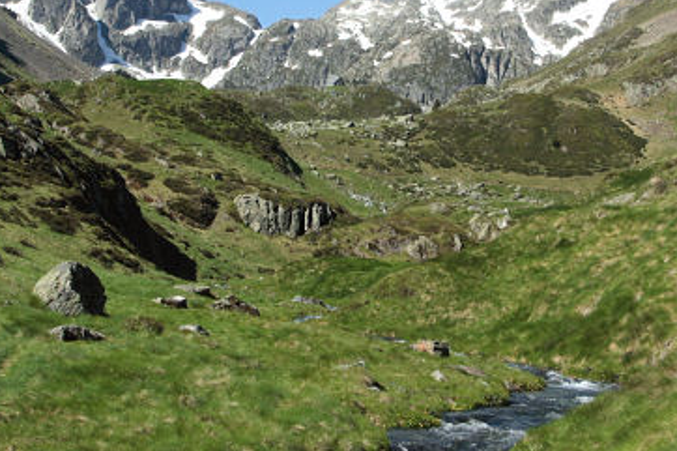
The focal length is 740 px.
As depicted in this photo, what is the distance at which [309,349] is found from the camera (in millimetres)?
48575

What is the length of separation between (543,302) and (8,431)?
124 feet

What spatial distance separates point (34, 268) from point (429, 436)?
36.9m

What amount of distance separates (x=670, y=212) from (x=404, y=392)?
2256 centimetres

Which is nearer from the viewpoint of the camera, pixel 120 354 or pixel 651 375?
pixel 651 375

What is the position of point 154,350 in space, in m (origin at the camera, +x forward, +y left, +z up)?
(40.28, 9.58, -6.38)

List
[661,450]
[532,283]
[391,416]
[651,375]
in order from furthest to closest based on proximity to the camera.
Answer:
[532,283]
[391,416]
[651,375]
[661,450]

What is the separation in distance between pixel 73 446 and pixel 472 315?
38.9 meters

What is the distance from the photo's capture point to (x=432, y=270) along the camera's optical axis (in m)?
70.0

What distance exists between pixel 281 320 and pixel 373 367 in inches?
723

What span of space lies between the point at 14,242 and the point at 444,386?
4125cm

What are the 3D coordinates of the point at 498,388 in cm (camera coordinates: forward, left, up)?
(4305, -913, -904)

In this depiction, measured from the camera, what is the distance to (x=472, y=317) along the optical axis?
60214 mm

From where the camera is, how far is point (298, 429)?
32.7 metres

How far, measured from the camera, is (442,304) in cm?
6474

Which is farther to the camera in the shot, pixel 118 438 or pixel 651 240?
pixel 651 240

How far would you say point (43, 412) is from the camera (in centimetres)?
2943

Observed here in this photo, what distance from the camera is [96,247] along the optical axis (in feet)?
256

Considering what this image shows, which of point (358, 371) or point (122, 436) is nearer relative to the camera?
point (122, 436)

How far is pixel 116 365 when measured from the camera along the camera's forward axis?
36178mm

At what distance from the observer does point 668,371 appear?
27.5 m

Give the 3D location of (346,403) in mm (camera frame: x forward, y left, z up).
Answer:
(37729, -486, -8555)

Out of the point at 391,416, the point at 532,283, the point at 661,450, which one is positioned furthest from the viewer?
the point at 532,283
